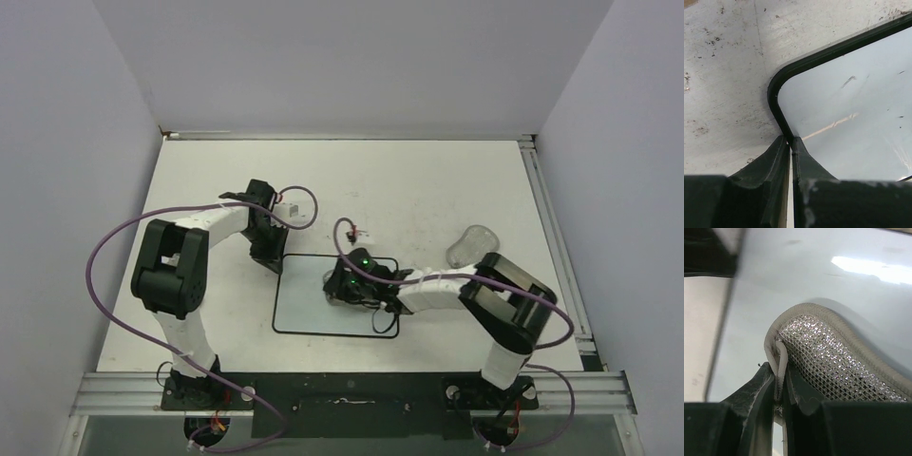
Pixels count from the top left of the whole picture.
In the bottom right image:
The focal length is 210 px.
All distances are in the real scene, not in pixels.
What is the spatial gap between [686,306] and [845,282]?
0.580ft

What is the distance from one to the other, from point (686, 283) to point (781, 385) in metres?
0.17

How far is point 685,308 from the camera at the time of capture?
22.2 centimetres

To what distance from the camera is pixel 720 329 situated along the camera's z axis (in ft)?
0.64

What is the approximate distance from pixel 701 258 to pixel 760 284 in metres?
0.05

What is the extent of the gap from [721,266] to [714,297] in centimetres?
4.5

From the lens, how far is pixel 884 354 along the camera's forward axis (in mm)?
124

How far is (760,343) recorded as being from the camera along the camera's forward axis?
0.559ft

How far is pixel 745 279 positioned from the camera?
17.1 centimetres

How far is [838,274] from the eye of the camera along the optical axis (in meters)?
0.13

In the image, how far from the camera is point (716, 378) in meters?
0.21

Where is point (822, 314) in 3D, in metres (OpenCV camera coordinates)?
(0.014, -0.016, 0.124)

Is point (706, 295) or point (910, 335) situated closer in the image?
point (910, 335)

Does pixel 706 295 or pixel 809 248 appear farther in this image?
pixel 706 295

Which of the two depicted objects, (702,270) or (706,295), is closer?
(702,270)

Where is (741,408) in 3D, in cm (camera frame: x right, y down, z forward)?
(-1.9, 2.3, 6.9)

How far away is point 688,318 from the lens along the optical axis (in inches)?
8.70
